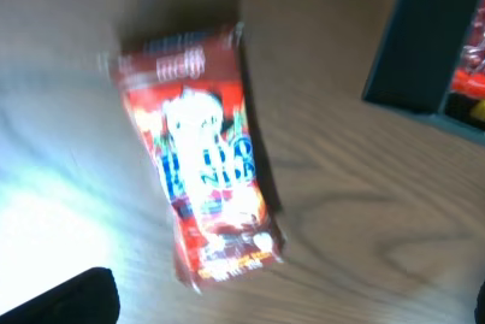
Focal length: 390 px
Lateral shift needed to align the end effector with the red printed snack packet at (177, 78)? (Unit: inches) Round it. left 2in
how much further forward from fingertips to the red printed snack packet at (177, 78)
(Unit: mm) 123mm
